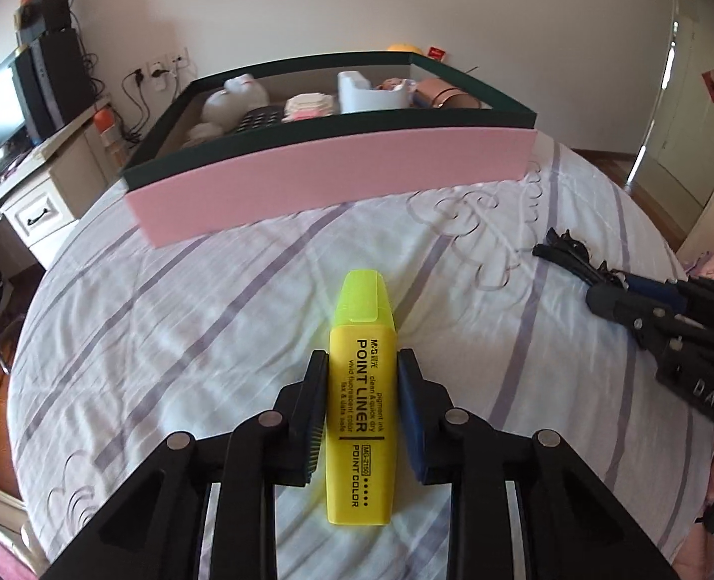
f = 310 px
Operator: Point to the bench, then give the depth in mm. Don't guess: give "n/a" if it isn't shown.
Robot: n/a
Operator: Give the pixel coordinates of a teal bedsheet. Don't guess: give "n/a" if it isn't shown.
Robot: n/a
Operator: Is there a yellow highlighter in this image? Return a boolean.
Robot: true
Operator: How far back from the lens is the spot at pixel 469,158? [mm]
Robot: 186
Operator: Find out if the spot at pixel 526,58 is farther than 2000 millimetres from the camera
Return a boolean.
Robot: false
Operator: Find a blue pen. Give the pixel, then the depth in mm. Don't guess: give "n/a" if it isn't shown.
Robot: n/a
